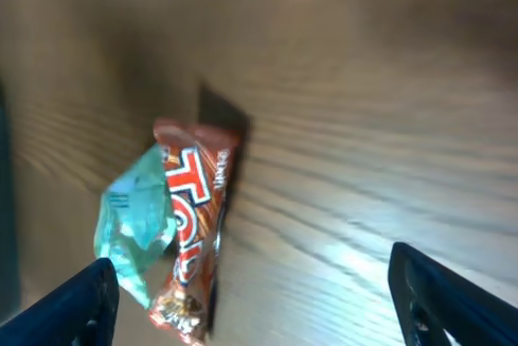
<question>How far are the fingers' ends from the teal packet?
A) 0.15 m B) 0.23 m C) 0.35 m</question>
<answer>A</answer>
